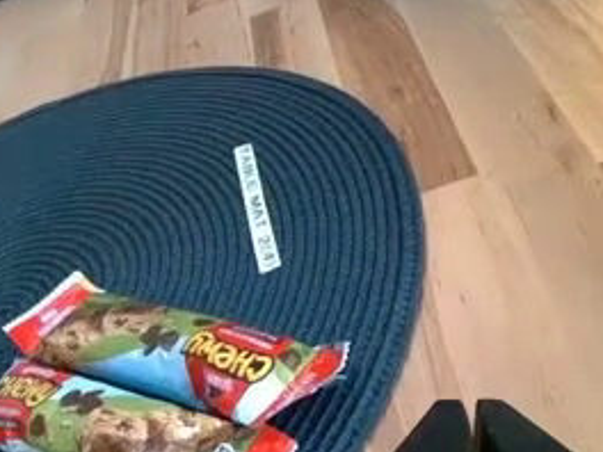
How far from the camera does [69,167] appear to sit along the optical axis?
42.4cm

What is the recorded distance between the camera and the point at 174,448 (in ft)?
0.779

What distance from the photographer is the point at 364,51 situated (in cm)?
41.5

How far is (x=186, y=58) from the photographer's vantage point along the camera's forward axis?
48.0cm

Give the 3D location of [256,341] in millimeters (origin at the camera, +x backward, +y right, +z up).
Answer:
(-259, -14, -39)

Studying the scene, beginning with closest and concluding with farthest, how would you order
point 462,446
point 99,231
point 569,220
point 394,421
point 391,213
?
point 462,446, point 394,421, point 569,220, point 391,213, point 99,231

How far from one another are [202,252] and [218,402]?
97 mm

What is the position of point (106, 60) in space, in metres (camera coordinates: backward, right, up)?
(-0.518, -0.122, 0.104)

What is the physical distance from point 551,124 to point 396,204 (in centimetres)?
7.4

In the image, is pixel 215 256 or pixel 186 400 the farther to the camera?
pixel 215 256

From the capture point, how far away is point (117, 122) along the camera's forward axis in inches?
17.54

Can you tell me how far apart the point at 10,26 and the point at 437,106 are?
0.400 meters

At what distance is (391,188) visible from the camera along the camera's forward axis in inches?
12.59

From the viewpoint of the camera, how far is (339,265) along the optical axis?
29.6 centimetres

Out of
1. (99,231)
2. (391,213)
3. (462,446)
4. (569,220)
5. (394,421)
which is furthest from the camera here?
(99,231)

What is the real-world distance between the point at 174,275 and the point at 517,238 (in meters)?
0.141

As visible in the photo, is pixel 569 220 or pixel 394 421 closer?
pixel 394 421

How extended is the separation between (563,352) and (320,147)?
0.538 feet

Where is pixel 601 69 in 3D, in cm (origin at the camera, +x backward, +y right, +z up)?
(-33.4, 13.2, 6.9)

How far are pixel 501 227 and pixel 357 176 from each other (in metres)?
0.075

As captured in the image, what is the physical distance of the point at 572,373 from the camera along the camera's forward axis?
22.5 centimetres

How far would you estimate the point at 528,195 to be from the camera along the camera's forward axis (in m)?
0.291

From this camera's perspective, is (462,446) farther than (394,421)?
No
